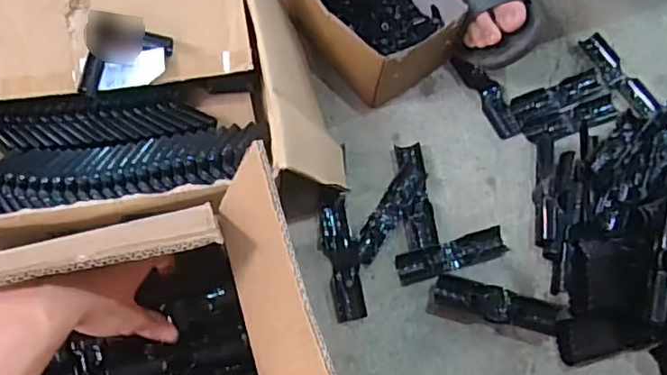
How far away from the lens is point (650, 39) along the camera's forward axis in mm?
855

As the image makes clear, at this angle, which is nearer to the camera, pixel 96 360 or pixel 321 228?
pixel 96 360

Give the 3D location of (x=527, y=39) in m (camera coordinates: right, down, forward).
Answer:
(0.220, -0.168, 0.717)

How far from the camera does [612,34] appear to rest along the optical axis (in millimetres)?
852

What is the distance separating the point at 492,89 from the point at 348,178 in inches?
8.81

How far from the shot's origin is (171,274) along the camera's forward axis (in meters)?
0.562

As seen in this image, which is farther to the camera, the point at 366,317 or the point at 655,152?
the point at 655,152

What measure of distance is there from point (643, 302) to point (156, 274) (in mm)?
494

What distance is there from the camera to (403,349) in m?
0.650

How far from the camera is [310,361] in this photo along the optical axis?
0.389 metres

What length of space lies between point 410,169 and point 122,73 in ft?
1.116

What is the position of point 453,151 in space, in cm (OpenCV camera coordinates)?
(14.6, -4.3, 75.5)

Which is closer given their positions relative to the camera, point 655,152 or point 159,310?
point 159,310

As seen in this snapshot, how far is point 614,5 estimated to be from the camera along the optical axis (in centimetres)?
87.6

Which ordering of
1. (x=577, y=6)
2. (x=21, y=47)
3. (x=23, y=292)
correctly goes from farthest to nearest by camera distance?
(x=577, y=6)
(x=21, y=47)
(x=23, y=292)

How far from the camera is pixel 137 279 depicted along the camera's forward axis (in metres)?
0.500

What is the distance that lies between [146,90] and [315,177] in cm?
21.6

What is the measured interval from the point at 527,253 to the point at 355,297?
209 mm

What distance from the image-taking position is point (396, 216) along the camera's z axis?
701mm

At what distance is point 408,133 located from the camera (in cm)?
75.9

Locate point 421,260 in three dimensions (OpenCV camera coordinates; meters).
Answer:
(0.098, 0.084, 0.689)

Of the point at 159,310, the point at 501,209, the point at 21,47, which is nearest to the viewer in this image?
the point at 159,310

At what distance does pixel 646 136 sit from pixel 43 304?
2.313 ft
